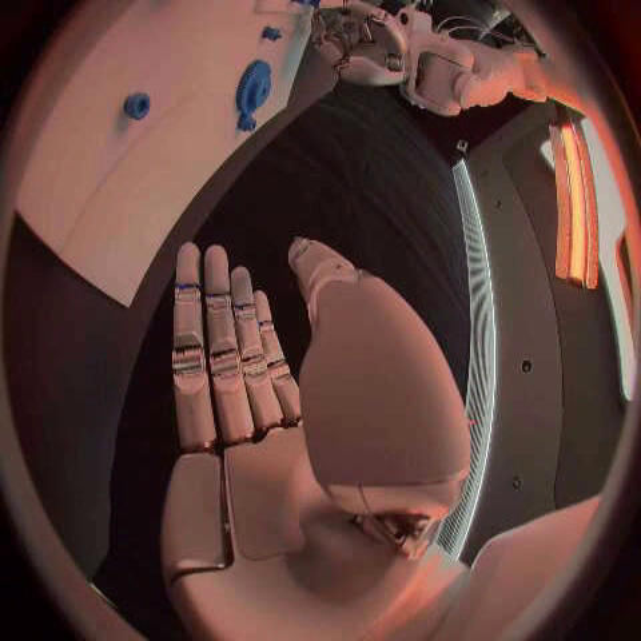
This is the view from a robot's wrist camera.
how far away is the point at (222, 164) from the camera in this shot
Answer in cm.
20.8 cm, roughly.
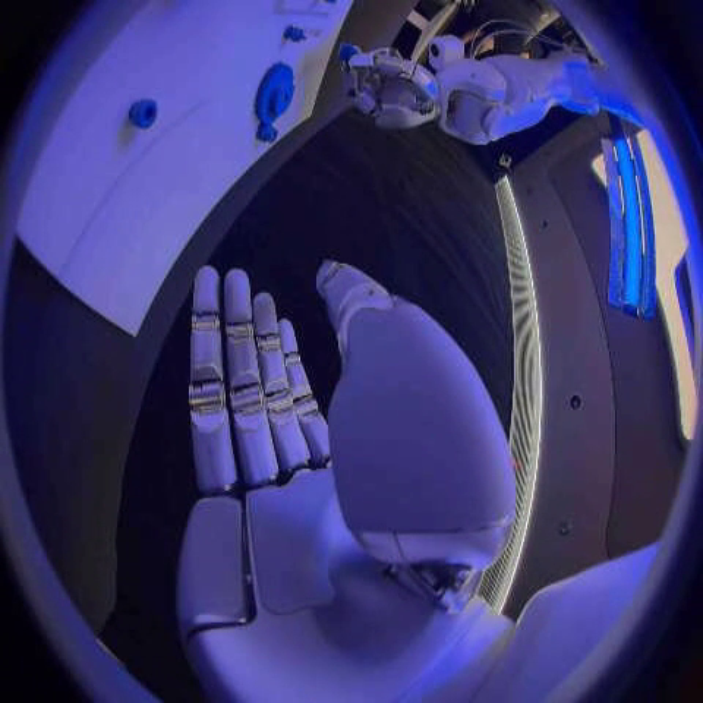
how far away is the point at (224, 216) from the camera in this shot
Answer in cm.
22.1 cm, roughly.
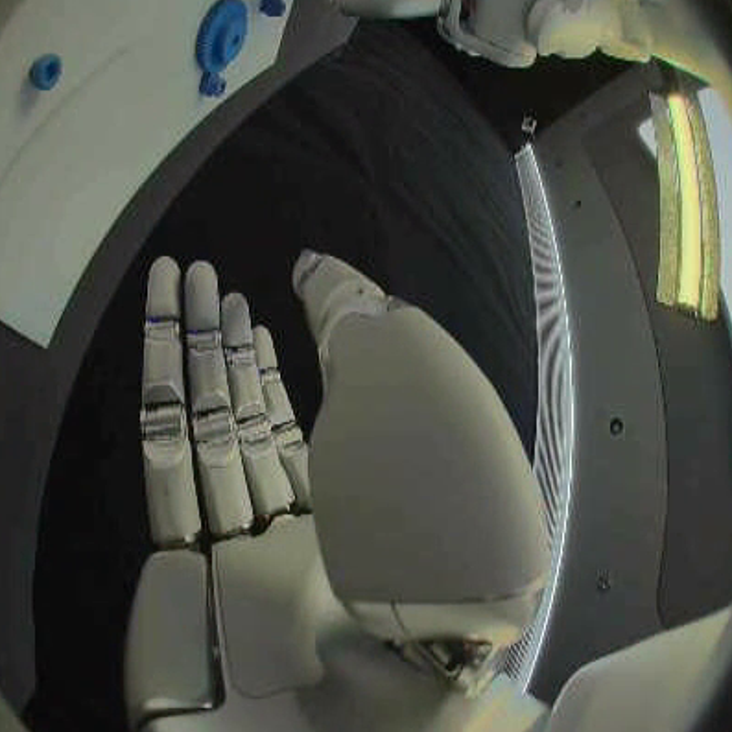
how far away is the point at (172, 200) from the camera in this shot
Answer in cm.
21.5 cm, roughly.
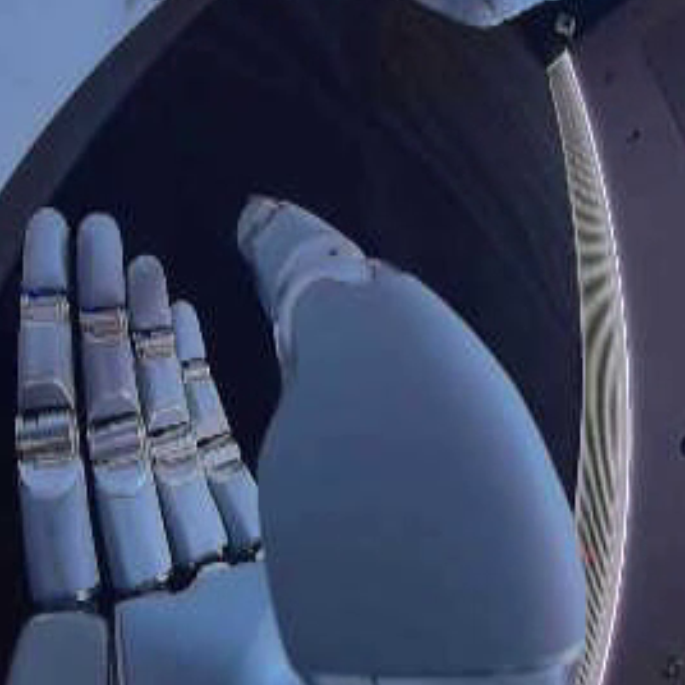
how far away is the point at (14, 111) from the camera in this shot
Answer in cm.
11.8 cm, roughly.
